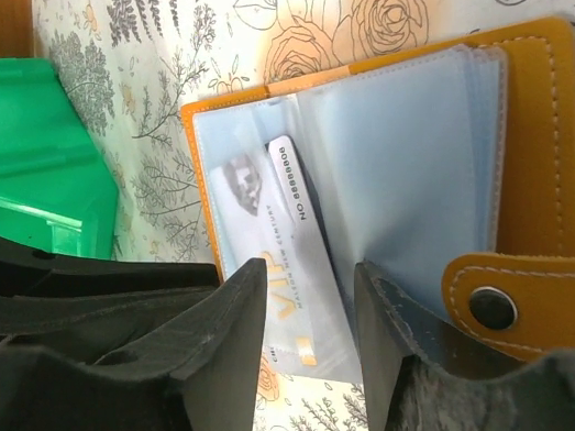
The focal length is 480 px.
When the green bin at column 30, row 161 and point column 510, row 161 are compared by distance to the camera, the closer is point column 510, row 161.
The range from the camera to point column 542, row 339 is 8.6cm.
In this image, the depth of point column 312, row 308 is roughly 16.5cm.
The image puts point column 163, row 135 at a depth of 25.0cm.
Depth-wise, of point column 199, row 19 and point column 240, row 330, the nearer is point column 240, row 330.
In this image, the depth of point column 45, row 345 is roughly 18.4cm.
